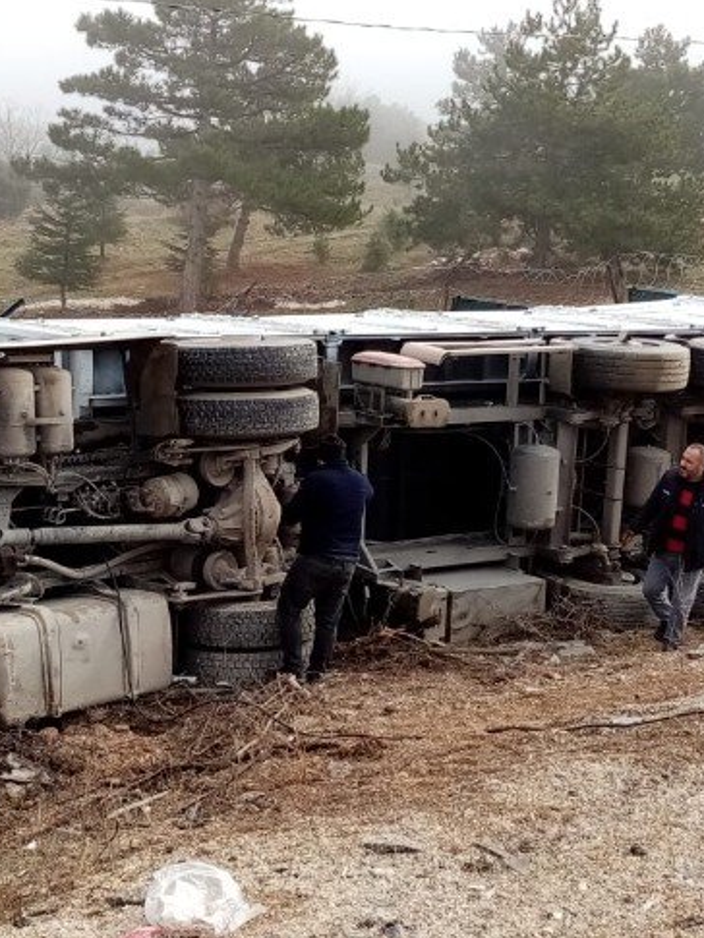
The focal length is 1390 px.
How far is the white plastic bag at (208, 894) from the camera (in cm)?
480.9
